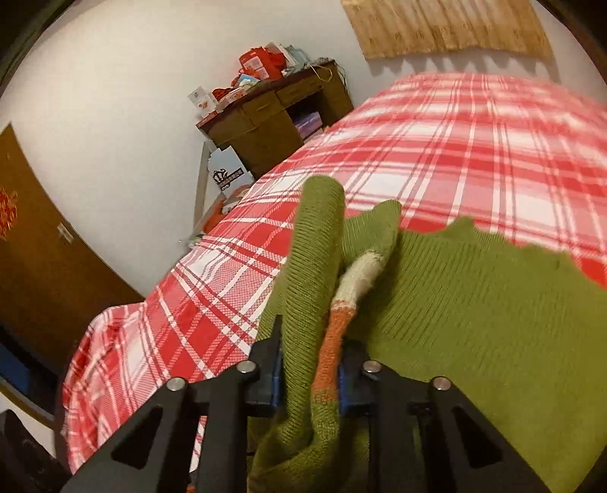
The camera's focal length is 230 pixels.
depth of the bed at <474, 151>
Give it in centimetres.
Approximately 20.5 cm.
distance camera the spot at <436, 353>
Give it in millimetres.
Approximately 98 mm.
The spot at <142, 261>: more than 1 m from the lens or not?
Yes.
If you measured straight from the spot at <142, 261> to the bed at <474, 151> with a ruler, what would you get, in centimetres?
Approximately 185.2 cm.
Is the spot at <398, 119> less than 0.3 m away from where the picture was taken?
No.
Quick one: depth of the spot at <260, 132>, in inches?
Approximately 51.1 in.
